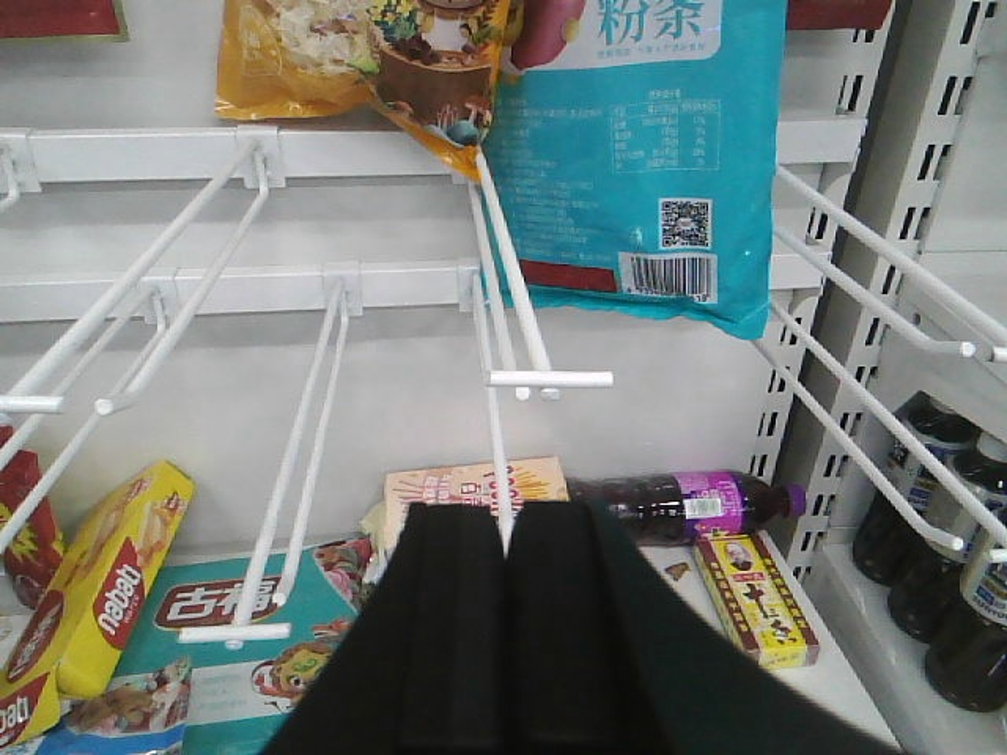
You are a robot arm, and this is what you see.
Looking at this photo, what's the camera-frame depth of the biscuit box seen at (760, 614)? About 60.8 cm from the camera.
